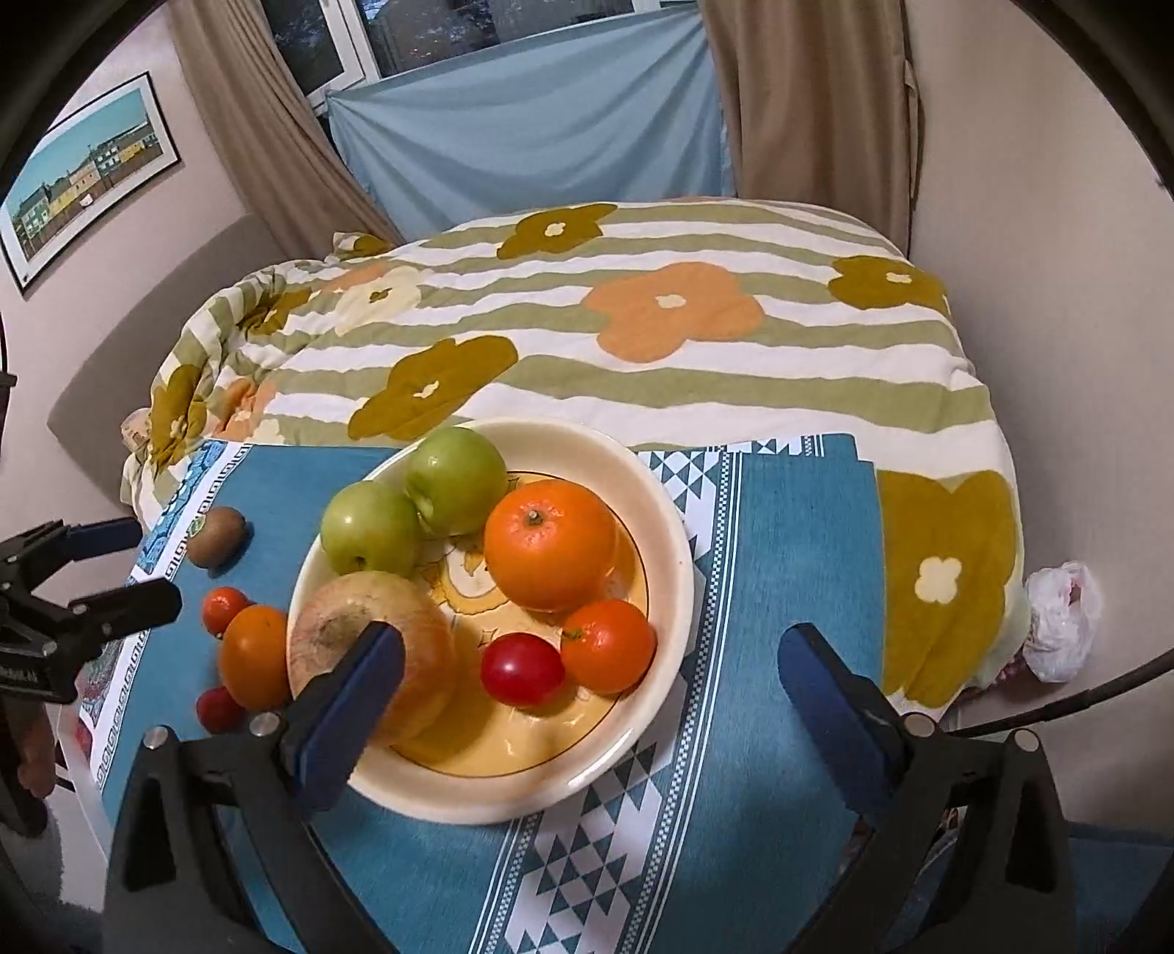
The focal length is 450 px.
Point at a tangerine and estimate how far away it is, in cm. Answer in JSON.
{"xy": [548, 534], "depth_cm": 17.3}
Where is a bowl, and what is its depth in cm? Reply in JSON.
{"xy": [454, 776], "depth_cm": 15.8}
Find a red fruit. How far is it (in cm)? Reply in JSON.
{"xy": [230, 717], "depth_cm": 18.4}
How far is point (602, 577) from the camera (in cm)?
18.0
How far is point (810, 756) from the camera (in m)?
0.138
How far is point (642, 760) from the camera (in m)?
0.159
